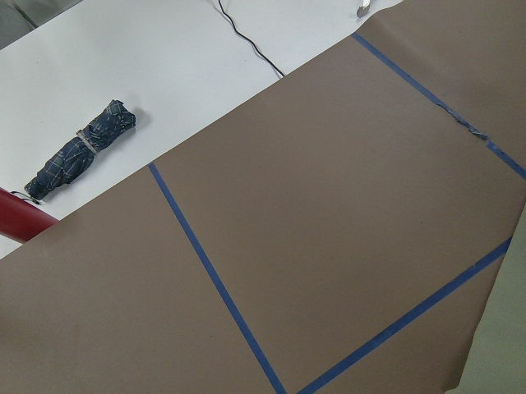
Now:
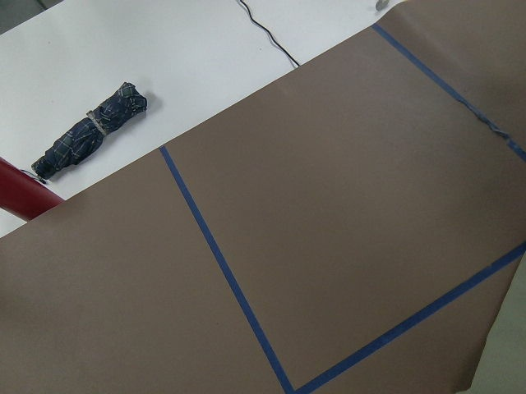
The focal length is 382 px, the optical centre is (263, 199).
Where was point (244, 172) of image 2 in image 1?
[232, 185]
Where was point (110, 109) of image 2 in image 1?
[99, 127]
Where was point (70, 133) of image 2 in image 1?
[60, 153]
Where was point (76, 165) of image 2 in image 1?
[68, 184]
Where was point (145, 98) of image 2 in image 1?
[133, 115]
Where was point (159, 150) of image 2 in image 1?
[148, 167]
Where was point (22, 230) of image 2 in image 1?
[17, 252]
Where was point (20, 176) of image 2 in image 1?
[12, 199]
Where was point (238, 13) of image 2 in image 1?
[223, 26]
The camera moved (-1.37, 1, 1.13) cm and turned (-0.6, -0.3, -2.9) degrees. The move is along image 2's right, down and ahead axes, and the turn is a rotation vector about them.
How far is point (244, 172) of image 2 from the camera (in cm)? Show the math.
In image 1: (232, 185)
Lens distortion: small
Corrected for the turn = (232, 185) rotated by (0.6, 0.3, 2.9) degrees = (235, 180)
Parallax in x = 235 - 244 = -9 px, too small to triangulate
Estimated depth ~ 55.4 cm
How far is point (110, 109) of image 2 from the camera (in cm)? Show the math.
In image 1: (99, 127)
Lens distortion: small
Corrected for the turn = (99, 127) rotated by (0.6, 0.3, 2.9) degrees = (105, 115)
Parallax in y = 115 - 109 = 6 px, too small to triangulate
Estimated depth ~ 73.0 cm
